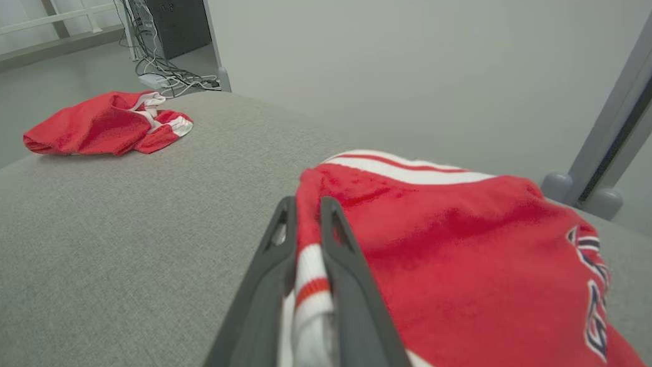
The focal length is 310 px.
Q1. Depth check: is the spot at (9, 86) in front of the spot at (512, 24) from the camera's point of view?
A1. Nope

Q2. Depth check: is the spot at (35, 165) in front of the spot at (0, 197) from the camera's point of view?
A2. Nope

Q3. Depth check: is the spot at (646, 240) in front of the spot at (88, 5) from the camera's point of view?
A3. Yep

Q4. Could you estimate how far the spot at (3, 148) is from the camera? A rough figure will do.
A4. 1.24 metres

